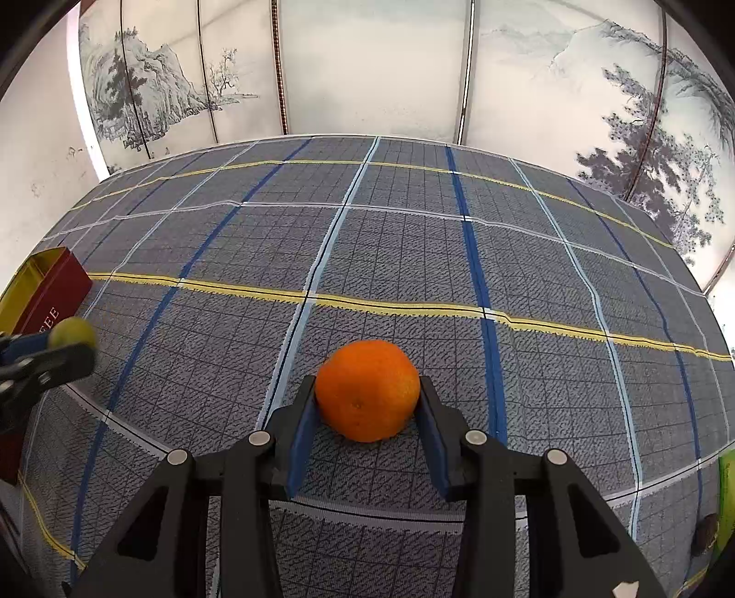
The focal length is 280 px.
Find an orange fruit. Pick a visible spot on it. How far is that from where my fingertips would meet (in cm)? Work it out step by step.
Where the fingertips would meet: pixel (367, 390), depth ~ 12.9 cm
Orange fruit: pixel (368, 391), depth ~ 9.7 cm
Forward = object depth - fingertip depth = 9.7 - 12.9 = -3.2 cm
Right of the fingertips ~ 0.0 cm
Down from the fingertips ~ -0.9 cm
Straight-line distance = sqrt(forward**2 + right**2 + down**2) = sqrt((-3.2)**2 + 0.0**2 + (-0.9)**2) = 3.3 cm
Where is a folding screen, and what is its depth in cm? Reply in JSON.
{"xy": [368, 69], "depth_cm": 51.5}
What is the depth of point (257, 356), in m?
0.14
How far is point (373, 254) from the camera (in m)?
0.19
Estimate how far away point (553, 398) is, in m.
0.12
